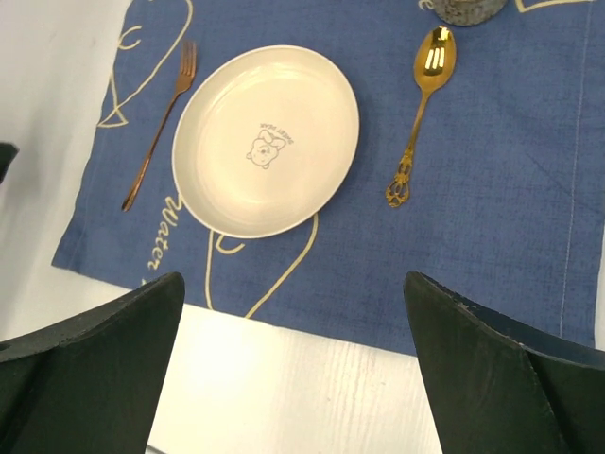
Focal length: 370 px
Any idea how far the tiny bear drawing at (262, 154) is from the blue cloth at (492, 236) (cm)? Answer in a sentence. Between the tiny bear drawing at (262, 154) and the blue cloth at (492, 236), the distance is 22.6 cm.
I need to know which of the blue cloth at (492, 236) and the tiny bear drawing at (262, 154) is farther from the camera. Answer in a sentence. Of the blue cloth at (492, 236) and the tiny bear drawing at (262, 154), the one farther from the camera is the tiny bear drawing.
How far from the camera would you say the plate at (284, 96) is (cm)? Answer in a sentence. From the lens, the plate at (284, 96) is about 38.1 cm away.
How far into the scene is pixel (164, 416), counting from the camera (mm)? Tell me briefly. Along the camera's viewing axis, pixel (164, 416) is 368 mm out.
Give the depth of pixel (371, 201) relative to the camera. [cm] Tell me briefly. Pixel (371, 201) appears at a camera distance of 33.3 cm.
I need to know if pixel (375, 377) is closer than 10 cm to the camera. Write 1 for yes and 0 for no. 0
